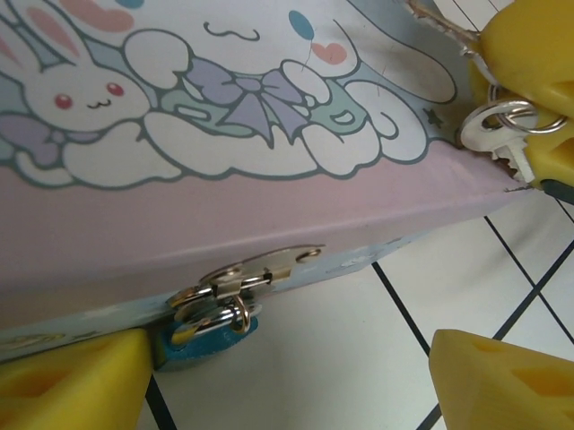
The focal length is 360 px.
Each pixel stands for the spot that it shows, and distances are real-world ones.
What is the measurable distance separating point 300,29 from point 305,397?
108 millimetres

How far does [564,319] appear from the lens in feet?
0.661

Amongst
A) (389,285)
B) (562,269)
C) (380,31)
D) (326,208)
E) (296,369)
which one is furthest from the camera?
(562,269)

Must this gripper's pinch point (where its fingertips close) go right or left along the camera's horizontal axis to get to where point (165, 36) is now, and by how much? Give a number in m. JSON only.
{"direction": "left", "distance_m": 0.021}

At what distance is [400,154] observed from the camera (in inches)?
2.85

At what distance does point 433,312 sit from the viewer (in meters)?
0.159

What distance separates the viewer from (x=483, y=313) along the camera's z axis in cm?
17.3

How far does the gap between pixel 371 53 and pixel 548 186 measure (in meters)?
0.055

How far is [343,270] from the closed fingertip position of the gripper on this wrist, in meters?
0.045

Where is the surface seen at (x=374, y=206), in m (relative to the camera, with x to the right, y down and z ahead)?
(0.016, -0.002, 0.063)

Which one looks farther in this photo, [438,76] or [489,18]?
[489,18]

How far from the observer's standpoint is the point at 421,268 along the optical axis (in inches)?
6.60

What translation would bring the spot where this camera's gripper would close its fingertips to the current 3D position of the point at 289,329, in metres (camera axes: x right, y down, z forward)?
(0.000, 0.005, 0.031)

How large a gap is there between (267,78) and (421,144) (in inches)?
1.43

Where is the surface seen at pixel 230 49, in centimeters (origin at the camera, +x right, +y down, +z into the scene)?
(-1.0, -3.0, 6.4)

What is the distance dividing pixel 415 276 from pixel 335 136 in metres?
0.118

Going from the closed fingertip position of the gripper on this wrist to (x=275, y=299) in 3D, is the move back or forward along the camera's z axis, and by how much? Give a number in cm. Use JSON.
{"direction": "forward", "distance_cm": 3.4}

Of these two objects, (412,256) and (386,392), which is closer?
(386,392)

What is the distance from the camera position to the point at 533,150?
0.080 meters

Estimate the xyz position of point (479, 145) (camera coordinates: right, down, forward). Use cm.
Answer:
(4.4, -1.6, 7.9)

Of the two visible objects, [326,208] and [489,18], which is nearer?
[326,208]

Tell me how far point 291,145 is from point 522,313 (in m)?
0.189

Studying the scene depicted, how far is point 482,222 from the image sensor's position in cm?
20.8

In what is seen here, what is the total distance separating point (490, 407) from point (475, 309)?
117 mm

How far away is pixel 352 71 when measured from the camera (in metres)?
0.077

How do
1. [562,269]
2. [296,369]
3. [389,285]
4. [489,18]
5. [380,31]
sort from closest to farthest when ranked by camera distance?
1. [380,31]
2. [296,369]
3. [389,285]
4. [562,269]
5. [489,18]

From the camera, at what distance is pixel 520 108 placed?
0.071 m
